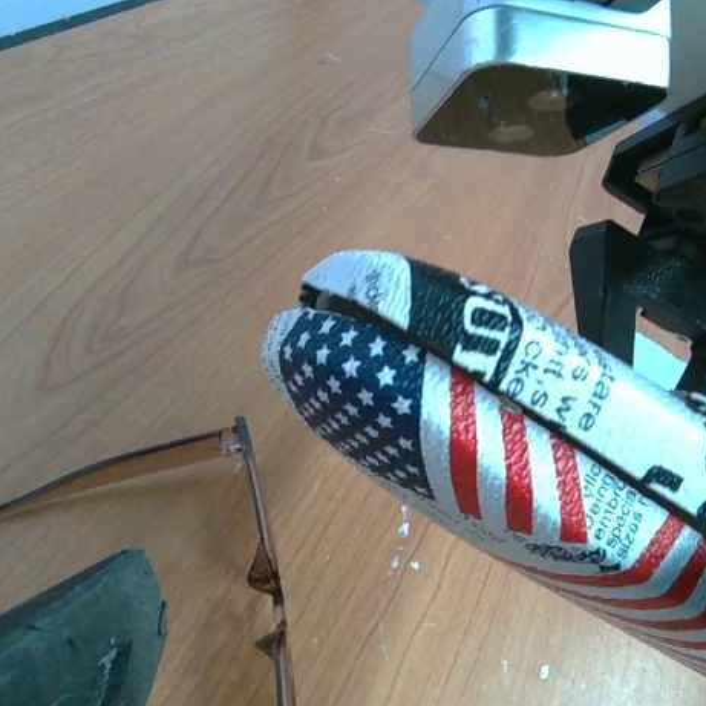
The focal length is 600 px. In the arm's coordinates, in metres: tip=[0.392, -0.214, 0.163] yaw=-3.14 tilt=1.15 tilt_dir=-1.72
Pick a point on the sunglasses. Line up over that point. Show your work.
Sunglasses: at (264, 575)
Spot straight below the gripper: below the picture
Offset right in the picture ≈ -0.024 m
Offset up in the picture ≈ 0.046 m
Picture right, in the arm's axes = (cos(yaw), sin(yaw)) = (cos(-3.14), sin(-3.14)) = (-1.000, -0.002)
Picture up, in the arm's axes = (-sin(yaw), cos(yaw)) = (0.002, -1.000)
Move = offset right × picture right + offset up × picture up = -0.024 × (-1.000, -0.002) + 0.046 × (0.002, -1.000) = (0.024, -0.046) m
Target = tip + move = (0.392, -0.214) + (0.024, -0.046) = (0.416, -0.260) m
Length of the move = √(0.024² + (-0.046)²) = 0.052 m
Lined up to begin with (within 0.02 m)? 0.052 ≥ 0.02, so no
